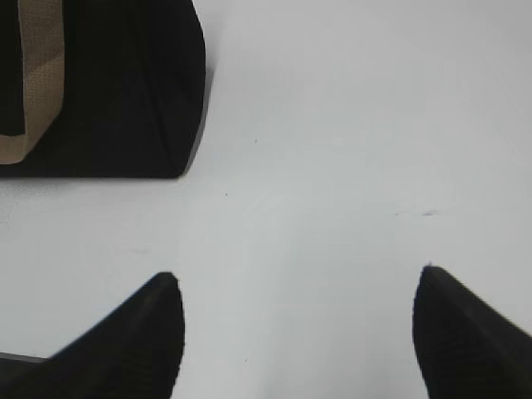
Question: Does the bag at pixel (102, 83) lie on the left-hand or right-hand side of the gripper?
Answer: Left

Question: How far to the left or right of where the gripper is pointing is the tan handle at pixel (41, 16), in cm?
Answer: Left: 16.7 centimetres

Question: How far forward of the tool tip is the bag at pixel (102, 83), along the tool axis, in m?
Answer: Approximately 0.262 metres

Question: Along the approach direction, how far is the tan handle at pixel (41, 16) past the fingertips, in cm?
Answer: Approximately 24.0 centimetres

